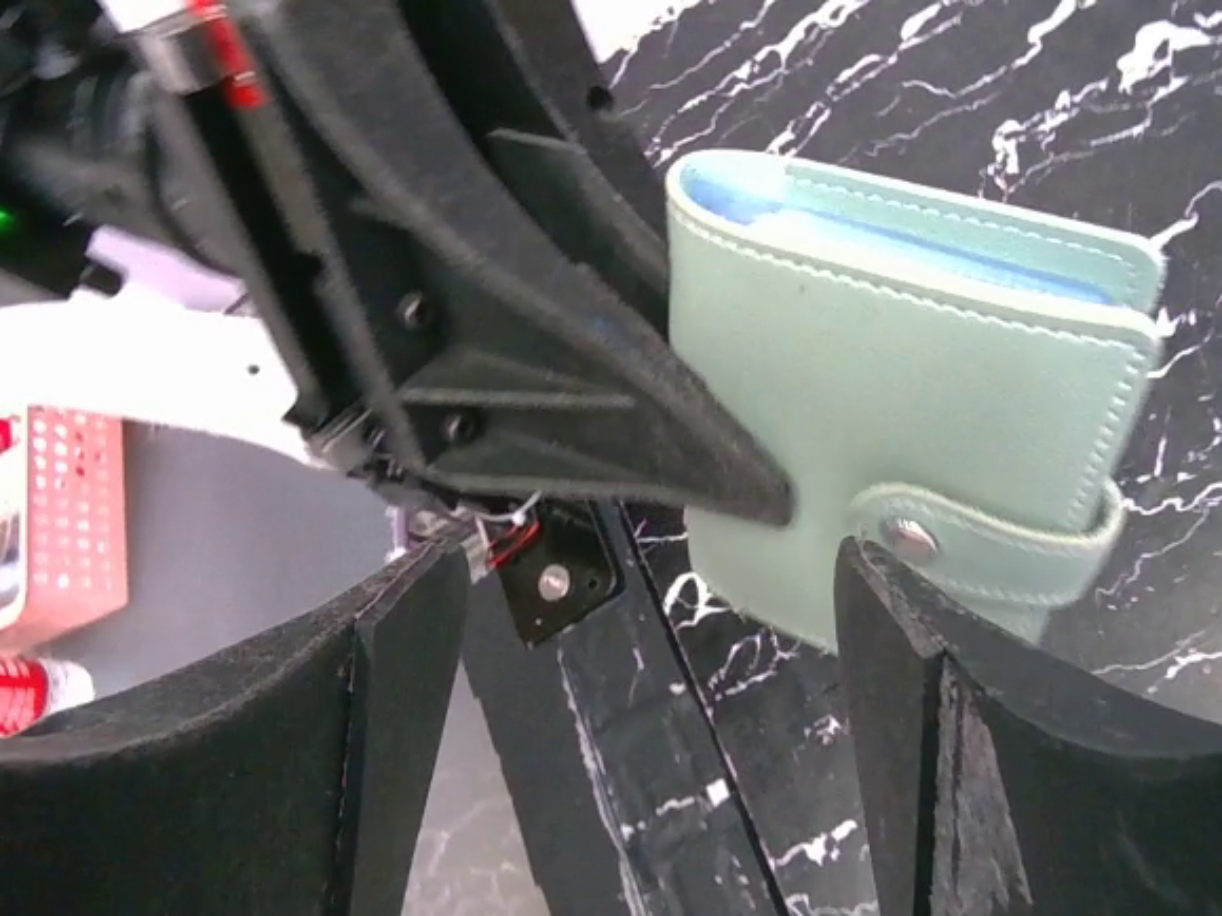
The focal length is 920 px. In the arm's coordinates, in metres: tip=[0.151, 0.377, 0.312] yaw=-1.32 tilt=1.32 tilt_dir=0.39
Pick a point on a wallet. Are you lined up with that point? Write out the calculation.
Wallet: pixel (912, 323)
Where the gripper would land if lowered straight down: (779, 625)
Offset right in the image ~ 0.050 m
Offset up in the image ~ 0.024 m
Image right, in the arm's axes = (cos(yaw), sin(yaw)) = (cos(-1.32), sin(-1.32)) = (0.248, -0.969)
Image up, in the arm's axes = (-sin(yaw), cos(yaw)) = (0.969, 0.248)
Move = offset right * image right + offset up * image up = 0.050 * (0.248, -0.969) + 0.024 * (0.969, 0.248) = (0.036, -0.042) m
New position = tip + move = (0.151, 0.377) + (0.036, -0.042) = (0.187, 0.335) m
Length of the move = sqrt(0.036**2 + (-0.042)**2) = 0.055 m
Lined up (within 0.02 m)? 0.055 >= 0.02, so no
